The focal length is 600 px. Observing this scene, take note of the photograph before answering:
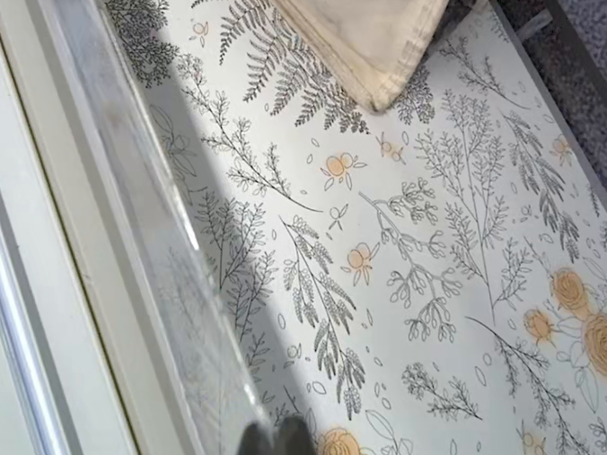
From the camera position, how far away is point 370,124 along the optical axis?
1.391 ft

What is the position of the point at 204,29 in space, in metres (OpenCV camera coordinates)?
(-0.068, -0.127, 0.392)

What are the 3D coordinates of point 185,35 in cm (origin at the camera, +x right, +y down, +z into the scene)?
(-8.0, -12.1, 38.6)

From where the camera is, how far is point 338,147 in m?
0.41

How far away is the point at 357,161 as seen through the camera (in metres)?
0.41

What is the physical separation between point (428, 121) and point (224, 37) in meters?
0.16

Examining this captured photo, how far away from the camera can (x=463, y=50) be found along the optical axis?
474mm

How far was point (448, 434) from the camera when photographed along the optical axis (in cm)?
39.2

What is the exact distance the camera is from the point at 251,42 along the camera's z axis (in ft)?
1.33

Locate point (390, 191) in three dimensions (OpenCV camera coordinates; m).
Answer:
(0.058, -0.026, 0.416)

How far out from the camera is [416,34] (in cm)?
37.2

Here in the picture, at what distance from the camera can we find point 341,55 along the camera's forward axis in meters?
0.41

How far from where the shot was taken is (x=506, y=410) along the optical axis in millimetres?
411
